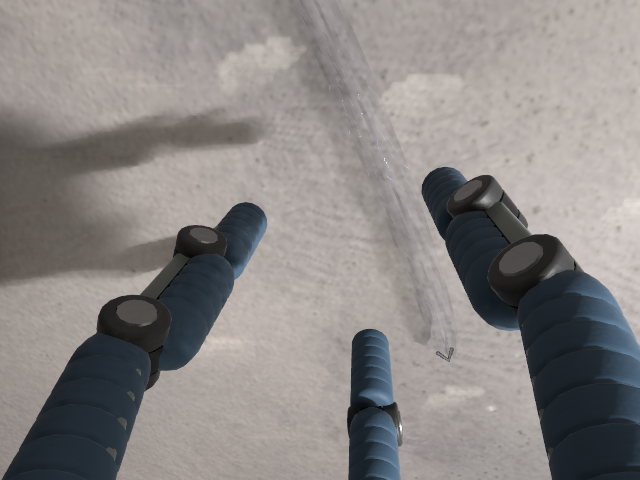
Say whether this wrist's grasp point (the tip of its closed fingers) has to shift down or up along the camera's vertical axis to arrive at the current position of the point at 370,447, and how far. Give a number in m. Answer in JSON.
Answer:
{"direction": "down", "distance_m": 0.053}

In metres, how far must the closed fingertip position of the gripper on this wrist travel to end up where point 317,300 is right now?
0.211

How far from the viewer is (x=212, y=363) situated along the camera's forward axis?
0.416 meters

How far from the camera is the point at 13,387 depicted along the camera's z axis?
0.461 m

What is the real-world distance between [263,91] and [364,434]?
0.238m

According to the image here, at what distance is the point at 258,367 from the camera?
0.411 metres

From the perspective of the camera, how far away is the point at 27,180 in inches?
14.05

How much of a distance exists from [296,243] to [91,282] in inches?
7.46

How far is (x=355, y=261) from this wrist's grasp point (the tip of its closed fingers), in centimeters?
18.8

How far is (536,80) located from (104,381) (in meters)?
0.298

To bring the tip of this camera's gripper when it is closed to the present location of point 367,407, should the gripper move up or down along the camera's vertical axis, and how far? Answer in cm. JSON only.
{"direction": "down", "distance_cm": 4.9}

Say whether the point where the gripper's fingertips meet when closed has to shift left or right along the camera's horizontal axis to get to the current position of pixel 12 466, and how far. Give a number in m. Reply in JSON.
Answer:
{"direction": "left", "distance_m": 0.058}

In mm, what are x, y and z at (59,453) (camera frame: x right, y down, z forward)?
(-39, 32, 67)

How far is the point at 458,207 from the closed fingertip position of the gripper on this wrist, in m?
0.057

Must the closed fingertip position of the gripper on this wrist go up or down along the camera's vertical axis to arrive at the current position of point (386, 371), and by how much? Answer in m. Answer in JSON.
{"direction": "down", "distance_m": 0.039}

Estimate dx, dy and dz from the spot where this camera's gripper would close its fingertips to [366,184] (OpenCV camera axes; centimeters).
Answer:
(2.2, -5.1, 16.0)

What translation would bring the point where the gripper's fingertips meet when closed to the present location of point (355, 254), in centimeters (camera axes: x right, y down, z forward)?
(1.6, 0.1, 18.5)

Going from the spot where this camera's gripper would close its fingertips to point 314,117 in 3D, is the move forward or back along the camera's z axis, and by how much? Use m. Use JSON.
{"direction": "forward", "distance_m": 0.144}

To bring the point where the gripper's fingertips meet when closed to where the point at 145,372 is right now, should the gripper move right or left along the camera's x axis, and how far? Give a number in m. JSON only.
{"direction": "left", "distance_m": 0.047}

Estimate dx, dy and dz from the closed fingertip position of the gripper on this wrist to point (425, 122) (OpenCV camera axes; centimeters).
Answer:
(6.0, -9.0, 13.7)
